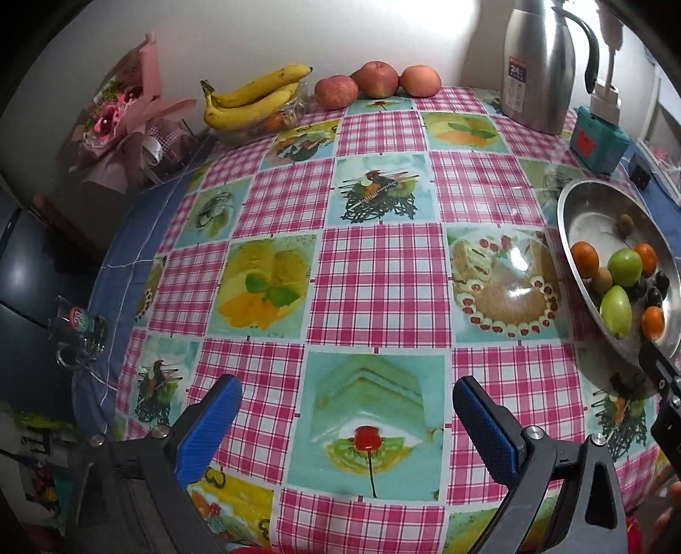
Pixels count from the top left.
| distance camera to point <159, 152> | 352 mm |
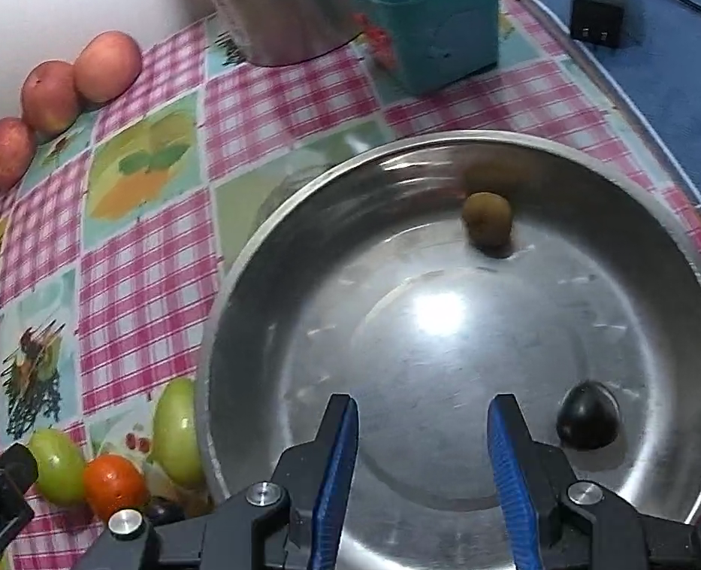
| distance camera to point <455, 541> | 172 mm |
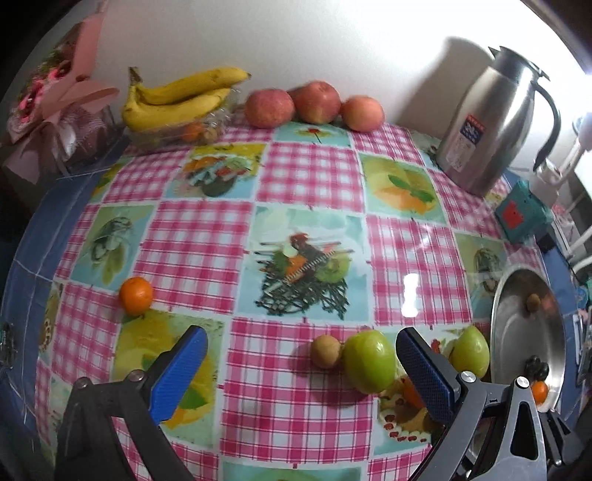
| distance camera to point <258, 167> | 267 mm |
